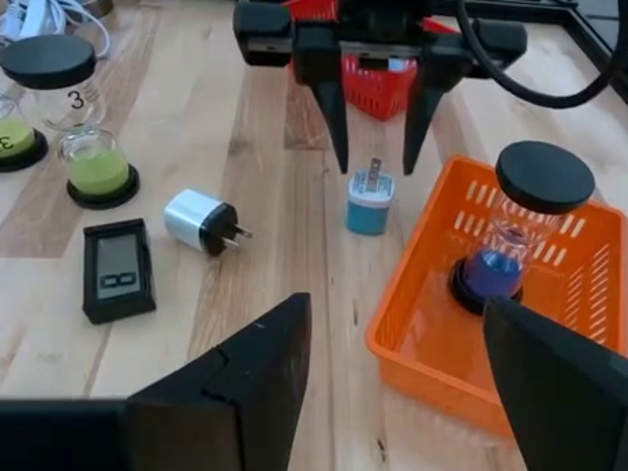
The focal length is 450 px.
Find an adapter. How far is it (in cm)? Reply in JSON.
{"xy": [200, 216], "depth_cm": 26.8}
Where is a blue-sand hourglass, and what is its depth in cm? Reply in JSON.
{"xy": [545, 179], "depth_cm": 20.8}
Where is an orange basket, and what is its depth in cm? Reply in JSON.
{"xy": [425, 336], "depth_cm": 26.2}
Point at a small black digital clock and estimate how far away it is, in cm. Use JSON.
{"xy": [118, 268], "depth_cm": 25.9}
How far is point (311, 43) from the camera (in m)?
0.260
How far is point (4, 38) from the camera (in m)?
0.394
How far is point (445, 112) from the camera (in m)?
0.423
